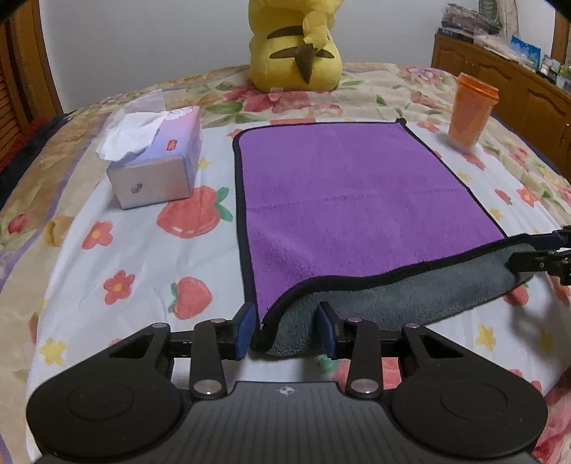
<question>Which of the two, the spot located at (296, 46) or the tissue box located at (157, 161), is further from the camera?</question>
<answer>spot located at (296, 46)</answer>
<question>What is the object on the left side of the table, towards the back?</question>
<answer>It is a box of tissues with a white tissue protruding from the top.</answer>
<question>distance from camera to the purple towel located at (349, 200), in centimetres? Just the number.</question>
<answer>26.3</answer>
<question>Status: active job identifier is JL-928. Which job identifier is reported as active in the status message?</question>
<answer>JL-928</answer>
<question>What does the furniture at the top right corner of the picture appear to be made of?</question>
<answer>Brown wood</answer>
<question>What is the direct line distance between the tissue box located at (157, 161) and the purple towel located at (349, 200), in centimetres? Just the number.</question>
<answer>19.7</answer>
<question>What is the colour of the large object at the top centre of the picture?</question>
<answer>Yellow</answer>
